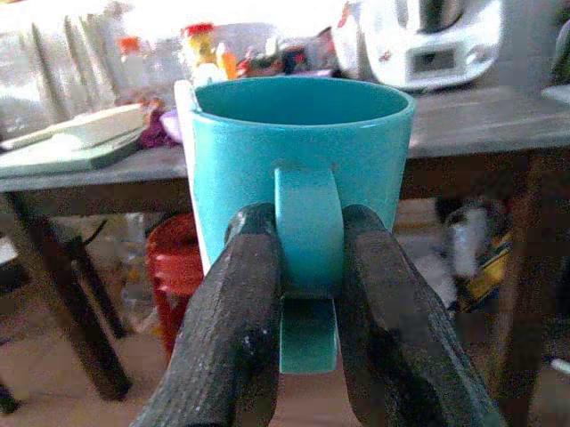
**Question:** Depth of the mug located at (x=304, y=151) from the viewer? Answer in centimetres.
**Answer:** I'd say 9.2 cm.

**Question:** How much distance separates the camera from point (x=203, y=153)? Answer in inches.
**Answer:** 4.2 in.

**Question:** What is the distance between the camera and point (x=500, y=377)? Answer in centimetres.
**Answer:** Roughly 67.4 cm from the viewpoint.

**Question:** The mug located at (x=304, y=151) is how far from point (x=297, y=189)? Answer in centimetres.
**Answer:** My estimate is 1.3 cm.

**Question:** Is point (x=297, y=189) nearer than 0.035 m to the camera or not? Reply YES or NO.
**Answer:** NO

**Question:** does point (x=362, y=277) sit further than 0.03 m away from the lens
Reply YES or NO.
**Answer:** YES

